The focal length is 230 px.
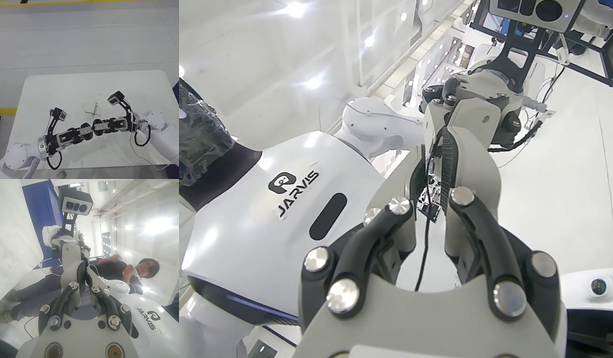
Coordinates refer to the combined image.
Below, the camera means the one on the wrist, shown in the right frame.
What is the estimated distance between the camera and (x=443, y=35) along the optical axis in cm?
553.6

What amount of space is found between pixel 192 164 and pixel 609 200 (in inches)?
67.13

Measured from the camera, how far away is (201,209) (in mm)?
385

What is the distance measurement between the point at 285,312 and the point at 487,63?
1.320 ft

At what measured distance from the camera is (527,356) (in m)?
0.051

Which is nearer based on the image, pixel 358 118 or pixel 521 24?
pixel 521 24

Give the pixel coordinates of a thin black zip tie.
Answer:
[423, 255]

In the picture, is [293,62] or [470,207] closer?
[470,207]

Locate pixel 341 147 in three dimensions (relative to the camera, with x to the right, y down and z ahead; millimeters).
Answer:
(-94, -57, 409)

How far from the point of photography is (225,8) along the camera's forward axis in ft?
7.326

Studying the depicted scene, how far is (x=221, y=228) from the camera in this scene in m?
0.324

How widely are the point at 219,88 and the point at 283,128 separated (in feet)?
3.912

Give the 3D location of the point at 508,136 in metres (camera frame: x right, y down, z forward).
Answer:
(0.090, -0.033, 0.164)

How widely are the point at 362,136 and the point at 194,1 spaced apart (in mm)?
2978

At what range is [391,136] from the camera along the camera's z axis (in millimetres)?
521

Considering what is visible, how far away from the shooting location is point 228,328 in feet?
1.099

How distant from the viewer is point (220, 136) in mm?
410

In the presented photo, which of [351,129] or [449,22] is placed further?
[449,22]
